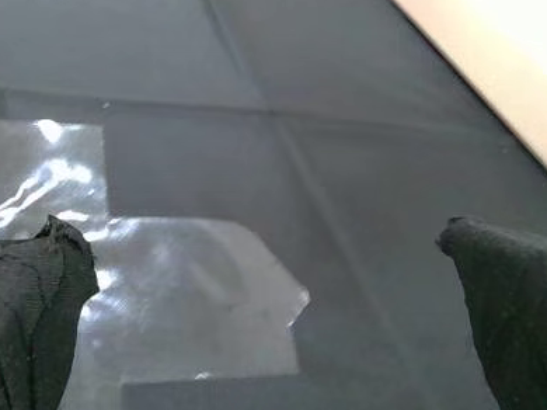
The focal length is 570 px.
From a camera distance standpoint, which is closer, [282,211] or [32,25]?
[282,211]

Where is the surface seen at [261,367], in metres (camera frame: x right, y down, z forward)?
(-0.004, 0.046, 0.164)

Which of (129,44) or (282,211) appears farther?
(129,44)

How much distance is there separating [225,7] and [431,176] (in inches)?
6.65

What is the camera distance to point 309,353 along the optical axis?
173 mm

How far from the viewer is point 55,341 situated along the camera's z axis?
80 millimetres

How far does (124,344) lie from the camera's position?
0.154 m

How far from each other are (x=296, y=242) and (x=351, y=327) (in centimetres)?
3.8

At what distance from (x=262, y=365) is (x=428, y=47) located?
1.003 feet

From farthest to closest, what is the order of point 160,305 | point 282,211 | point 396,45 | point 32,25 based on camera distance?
point 396,45 → point 32,25 → point 282,211 → point 160,305

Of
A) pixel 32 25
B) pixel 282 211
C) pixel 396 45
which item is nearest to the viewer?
pixel 282 211

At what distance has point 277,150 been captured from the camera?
248mm

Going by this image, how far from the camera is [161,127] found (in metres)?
0.236

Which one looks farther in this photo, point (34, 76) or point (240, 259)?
point (34, 76)

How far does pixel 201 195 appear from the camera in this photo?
0.692 feet

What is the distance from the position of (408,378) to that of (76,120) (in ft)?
0.509

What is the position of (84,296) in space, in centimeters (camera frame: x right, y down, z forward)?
(-3.2, 1.6, 9.6)

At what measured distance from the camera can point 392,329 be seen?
190 mm

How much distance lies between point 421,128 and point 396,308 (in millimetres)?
135

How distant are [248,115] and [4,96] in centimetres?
10.6

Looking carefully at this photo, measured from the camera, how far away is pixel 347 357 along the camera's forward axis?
176 mm

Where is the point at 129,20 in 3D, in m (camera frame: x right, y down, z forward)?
(-0.078, -0.100, 0.300)

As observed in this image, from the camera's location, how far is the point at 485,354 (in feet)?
0.302
